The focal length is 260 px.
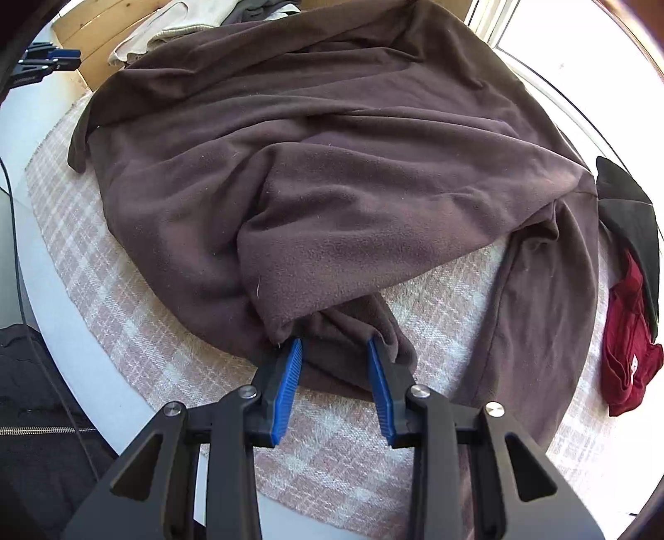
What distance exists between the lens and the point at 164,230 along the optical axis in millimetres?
123

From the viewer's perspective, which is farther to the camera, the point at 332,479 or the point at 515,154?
the point at 515,154

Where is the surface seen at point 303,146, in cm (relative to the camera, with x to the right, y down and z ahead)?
(-1.7, -7.6, 13.4)

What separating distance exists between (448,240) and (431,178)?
0.139 ft

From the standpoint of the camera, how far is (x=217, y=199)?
0.13 metres

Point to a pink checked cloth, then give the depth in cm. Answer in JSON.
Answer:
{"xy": [340, 448], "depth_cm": 11.6}

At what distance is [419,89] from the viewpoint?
0.571ft

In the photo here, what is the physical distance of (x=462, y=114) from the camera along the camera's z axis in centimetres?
17.2

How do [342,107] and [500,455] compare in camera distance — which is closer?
[500,455]

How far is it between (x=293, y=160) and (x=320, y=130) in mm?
39

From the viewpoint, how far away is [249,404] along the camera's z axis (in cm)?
7.3

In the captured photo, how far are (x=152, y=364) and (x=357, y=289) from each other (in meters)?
0.13

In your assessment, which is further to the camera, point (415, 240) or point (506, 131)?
point (506, 131)

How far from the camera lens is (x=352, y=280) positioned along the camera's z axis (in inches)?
4.55

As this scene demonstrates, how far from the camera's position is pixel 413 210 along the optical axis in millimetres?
128

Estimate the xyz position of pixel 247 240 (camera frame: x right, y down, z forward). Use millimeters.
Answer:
(-43, -18, 122)

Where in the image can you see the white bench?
[103, 381]

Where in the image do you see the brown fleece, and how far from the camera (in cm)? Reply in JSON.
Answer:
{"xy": [332, 175], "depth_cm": 13.4}

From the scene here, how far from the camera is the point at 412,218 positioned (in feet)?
0.41

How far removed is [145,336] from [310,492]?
13.6cm
